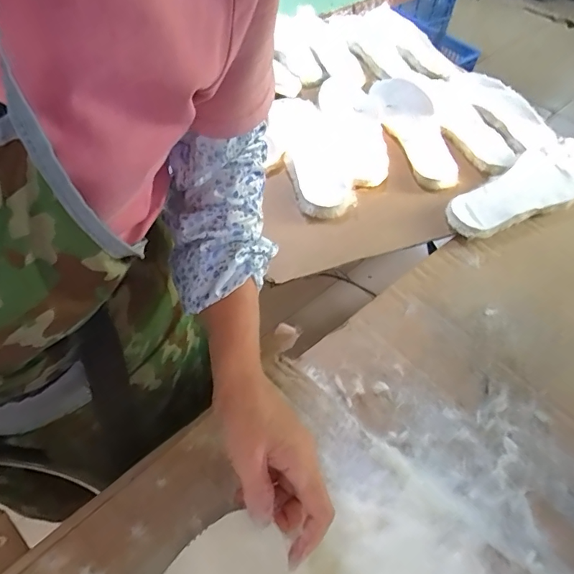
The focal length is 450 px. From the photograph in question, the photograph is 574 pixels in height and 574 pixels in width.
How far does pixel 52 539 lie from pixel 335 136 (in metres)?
0.592

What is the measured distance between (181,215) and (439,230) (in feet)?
1.194

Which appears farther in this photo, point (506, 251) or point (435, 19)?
point (435, 19)

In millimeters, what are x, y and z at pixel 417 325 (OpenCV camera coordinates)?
(144, 43, 507)

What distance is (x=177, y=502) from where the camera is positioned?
13.81 inches

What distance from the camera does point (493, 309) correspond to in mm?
528

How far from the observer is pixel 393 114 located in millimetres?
709

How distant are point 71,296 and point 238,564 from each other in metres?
0.207

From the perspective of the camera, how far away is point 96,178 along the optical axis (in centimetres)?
21.0

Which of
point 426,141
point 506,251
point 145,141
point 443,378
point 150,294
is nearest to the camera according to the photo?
point 145,141

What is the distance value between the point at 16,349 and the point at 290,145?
1.552 feet

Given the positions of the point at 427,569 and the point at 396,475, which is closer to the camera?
the point at 427,569

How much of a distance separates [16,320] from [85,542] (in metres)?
0.194

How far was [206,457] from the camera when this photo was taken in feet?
1.241

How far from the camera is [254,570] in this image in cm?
30.3

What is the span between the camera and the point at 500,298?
21.76 inches

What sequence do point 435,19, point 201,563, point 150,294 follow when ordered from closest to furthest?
1. point 201,563
2. point 150,294
3. point 435,19

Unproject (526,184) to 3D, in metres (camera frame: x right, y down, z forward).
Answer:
(0.331, -0.141, 0.627)

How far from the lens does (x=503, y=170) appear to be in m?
0.644

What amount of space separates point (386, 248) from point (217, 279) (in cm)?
27.5

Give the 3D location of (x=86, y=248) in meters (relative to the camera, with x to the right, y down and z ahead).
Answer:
(-0.100, -0.019, 0.222)

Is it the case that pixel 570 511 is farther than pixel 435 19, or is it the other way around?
pixel 435 19

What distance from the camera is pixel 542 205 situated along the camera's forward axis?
60.8 cm
